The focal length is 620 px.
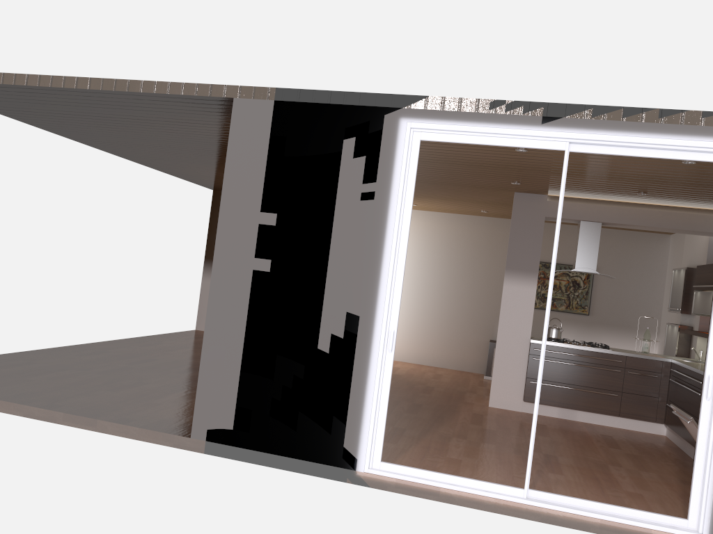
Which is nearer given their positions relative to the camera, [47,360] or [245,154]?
[245,154]

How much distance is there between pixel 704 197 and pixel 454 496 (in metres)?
4.41

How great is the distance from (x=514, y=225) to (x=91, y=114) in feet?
16.3

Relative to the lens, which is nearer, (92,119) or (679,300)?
(92,119)

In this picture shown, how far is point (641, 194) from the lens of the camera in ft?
22.3

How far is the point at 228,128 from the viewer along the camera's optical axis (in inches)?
239

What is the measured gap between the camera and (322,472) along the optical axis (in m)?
4.59

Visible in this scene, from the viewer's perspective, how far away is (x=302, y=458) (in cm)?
463

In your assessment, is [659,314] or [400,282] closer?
[400,282]

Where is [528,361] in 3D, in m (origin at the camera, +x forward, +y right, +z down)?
(7.53, 2.10, 1.15)

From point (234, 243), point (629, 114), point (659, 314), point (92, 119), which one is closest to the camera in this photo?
point (629, 114)

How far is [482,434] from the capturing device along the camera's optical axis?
242 inches

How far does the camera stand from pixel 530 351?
7529 mm

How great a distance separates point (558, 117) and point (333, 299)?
207 centimetres

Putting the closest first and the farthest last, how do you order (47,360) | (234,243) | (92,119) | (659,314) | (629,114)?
(629,114) < (234,243) < (92,119) < (47,360) < (659,314)

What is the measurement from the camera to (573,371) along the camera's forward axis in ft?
24.3

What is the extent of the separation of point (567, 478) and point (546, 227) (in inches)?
240

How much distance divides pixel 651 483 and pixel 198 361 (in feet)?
18.4

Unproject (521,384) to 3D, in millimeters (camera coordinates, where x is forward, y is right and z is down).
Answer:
(7614, 2039, 1455)

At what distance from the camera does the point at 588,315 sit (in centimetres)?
1022

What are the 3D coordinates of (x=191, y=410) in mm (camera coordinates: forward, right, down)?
(5691, -1524, 1325)

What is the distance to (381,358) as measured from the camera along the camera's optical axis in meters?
4.53

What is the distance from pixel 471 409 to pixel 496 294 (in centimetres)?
362
